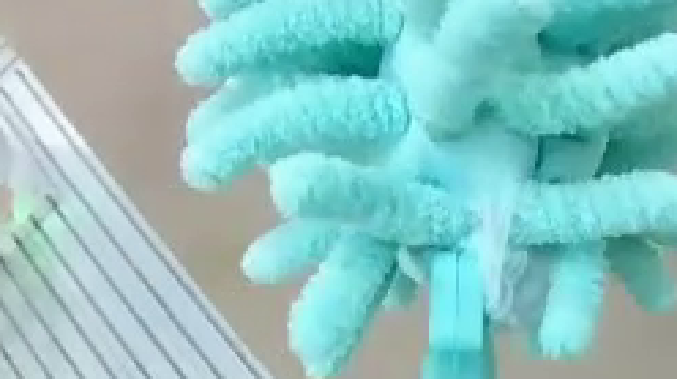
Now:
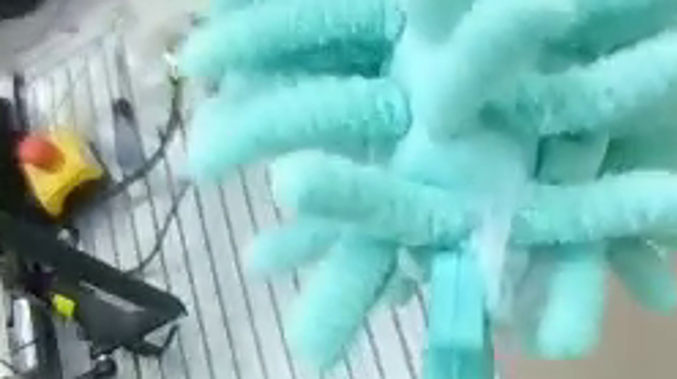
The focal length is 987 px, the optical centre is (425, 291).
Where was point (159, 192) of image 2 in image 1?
out of view
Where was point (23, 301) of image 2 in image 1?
out of view
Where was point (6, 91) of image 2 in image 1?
out of view
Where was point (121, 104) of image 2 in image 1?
out of view
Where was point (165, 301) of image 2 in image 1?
out of view
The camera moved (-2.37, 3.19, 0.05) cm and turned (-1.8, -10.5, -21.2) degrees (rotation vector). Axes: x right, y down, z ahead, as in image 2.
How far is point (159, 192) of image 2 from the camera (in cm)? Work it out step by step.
Same point in image 1: out of view, so can't triangulate
Depth by eye ≈ 110.0 cm
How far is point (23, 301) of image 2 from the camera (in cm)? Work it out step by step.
Same point in image 1: out of view, so can't triangulate
Depth by eye ≈ 106.3 cm
